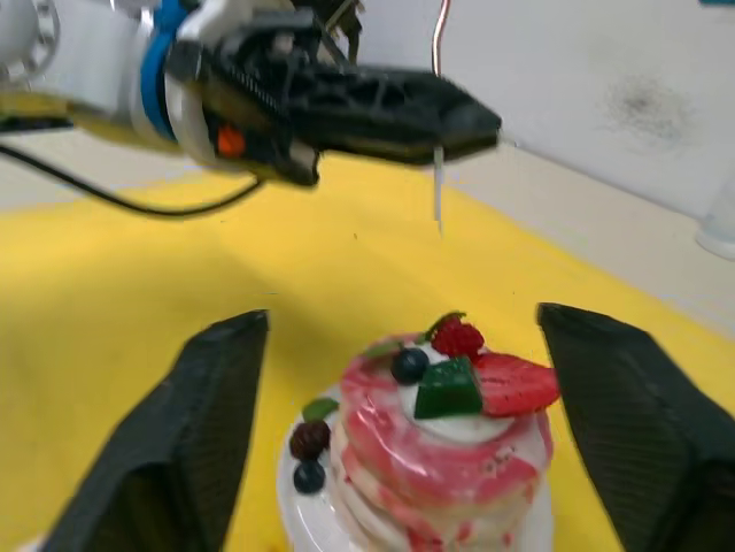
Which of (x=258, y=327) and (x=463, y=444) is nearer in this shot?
(x=258, y=327)

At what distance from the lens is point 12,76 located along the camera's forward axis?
0.18 meters

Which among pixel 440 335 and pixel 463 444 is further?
pixel 440 335

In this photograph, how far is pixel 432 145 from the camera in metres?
0.15

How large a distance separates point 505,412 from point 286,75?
14.4 cm

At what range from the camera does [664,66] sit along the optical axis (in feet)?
1.86

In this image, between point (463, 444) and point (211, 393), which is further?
point (463, 444)

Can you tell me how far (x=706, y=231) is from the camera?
513mm

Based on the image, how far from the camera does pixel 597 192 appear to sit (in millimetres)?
612

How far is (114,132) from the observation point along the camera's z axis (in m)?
0.20

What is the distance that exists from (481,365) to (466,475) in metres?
0.04

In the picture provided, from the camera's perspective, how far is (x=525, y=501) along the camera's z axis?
0.16 meters

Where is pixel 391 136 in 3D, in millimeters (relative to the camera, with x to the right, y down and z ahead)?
(8, -46, 150)

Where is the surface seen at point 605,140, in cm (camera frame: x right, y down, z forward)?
(34.4, -19.4, 64.3)

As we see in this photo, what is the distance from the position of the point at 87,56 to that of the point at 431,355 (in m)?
0.18

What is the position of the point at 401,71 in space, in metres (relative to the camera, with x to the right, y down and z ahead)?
(0.011, -0.068, 0.149)

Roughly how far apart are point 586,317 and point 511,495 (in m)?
0.09

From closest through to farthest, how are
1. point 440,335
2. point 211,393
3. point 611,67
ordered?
point 211,393 → point 440,335 → point 611,67

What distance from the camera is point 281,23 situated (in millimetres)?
164

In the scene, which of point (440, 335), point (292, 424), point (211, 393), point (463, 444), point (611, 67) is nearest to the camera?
point (211, 393)

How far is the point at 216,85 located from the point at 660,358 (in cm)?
14.7

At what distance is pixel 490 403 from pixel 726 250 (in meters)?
0.49

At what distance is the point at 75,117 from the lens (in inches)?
7.82
